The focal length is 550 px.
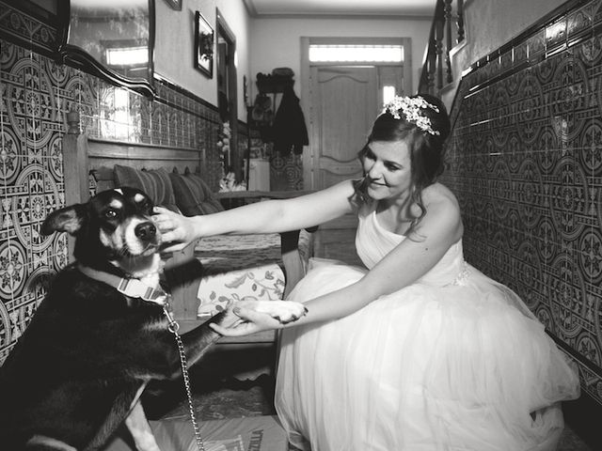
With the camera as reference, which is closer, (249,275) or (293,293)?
(293,293)

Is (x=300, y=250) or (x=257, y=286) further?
(x=300, y=250)

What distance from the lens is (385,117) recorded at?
73.1 inches

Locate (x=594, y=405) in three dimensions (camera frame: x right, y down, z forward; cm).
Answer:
(111, 68, 208)

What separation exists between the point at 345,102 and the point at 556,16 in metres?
6.04

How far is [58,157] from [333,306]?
118cm

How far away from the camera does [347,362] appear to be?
61.7 inches

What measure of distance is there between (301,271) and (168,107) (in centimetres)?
198

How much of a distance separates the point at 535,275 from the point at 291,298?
60.8 inches

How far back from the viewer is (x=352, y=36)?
27.6ft

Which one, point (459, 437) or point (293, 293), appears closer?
point (459, 437)

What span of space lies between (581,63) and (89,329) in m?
2.09

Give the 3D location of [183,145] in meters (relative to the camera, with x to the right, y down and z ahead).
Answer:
(-0.91, -0.62, 4.24)

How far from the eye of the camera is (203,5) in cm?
482

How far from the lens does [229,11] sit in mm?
6336

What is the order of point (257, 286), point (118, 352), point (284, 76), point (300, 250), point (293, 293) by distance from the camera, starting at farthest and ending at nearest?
point (284, 76) > point (300, 250) > point (257, 286) > point (293, 293) > point (118, 352)

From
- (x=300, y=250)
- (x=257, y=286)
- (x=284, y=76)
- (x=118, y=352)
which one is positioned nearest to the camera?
(x=118, y=352)

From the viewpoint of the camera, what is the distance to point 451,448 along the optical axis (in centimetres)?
149

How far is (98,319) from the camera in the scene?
1402 mm

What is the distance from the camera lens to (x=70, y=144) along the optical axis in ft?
6.69

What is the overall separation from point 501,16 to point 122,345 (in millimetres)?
3294

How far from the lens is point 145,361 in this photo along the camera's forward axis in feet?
4.72

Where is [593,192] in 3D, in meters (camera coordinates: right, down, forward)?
(1.14, -0.13, 2.14)
